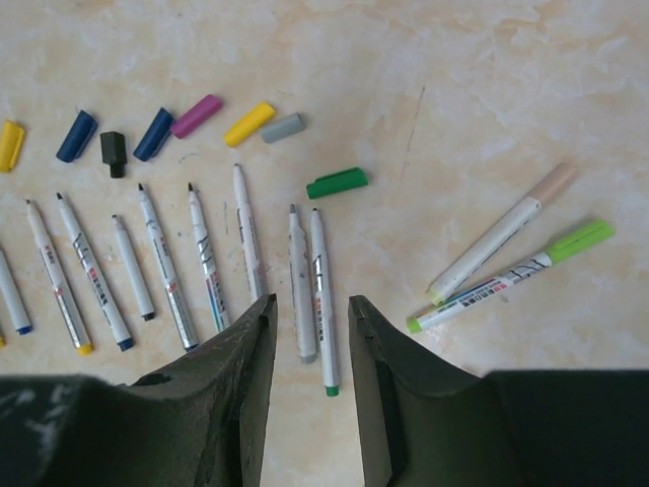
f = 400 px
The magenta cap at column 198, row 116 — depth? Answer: 288 millimeters
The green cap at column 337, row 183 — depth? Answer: 272 millimeters
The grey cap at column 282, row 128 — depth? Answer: 278 millimeters
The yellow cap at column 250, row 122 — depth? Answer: 281 millimeters
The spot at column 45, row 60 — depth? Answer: 318 millimeters
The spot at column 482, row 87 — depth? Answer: 266 millimeters
